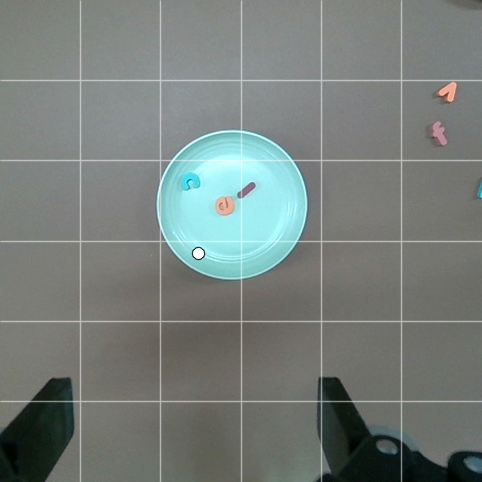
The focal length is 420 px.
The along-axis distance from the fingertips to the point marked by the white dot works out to 40.5 cm.
